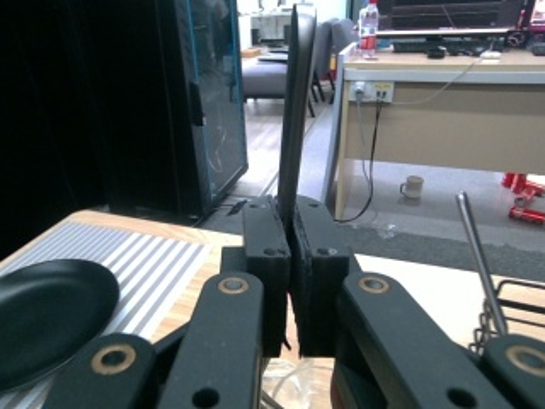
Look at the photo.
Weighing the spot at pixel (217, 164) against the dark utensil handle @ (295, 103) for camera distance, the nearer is the dark utensil handle @ (295, 103).
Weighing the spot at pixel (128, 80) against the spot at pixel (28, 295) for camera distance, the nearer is the spot at pixel (28, 295).
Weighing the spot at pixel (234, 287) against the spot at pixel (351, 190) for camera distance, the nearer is the spot at pixel (234, 287).
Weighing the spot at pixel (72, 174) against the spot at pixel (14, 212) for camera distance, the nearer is the spot at pixel (14, 212).
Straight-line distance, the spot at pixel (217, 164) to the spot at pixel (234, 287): 1.86 metres.
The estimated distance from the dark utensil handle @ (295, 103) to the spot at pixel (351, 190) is 2.07 metres.
